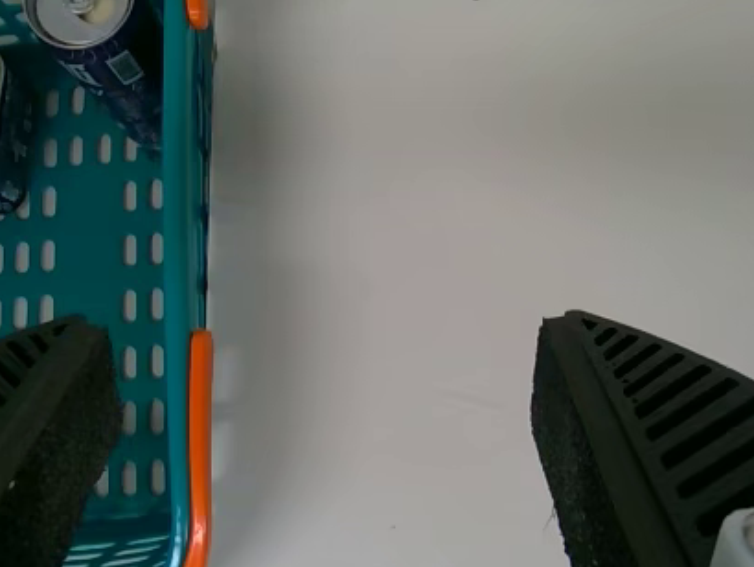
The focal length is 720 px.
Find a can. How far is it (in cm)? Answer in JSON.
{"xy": [85, 2], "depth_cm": 34.1}
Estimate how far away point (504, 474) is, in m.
0.309
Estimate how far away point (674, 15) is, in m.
0.344
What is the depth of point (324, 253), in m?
0.330
